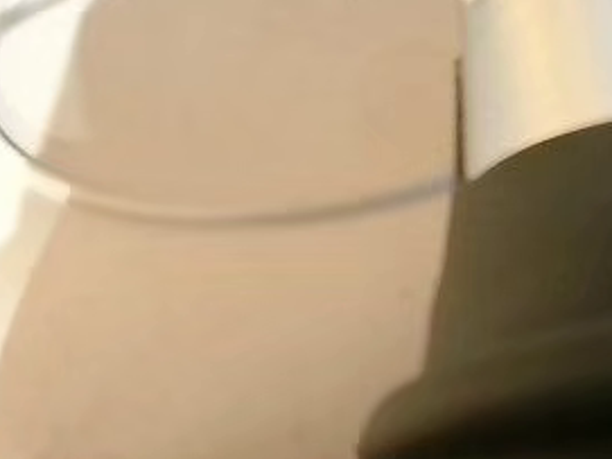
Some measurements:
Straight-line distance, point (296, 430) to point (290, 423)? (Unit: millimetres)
1 millimetre
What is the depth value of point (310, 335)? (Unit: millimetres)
76 millimetres
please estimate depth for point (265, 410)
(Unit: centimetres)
7.5 centimetres
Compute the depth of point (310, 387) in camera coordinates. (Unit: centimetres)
7.5 centimetres
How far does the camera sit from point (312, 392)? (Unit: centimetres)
7.4 centimetres
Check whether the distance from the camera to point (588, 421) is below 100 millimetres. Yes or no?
yes
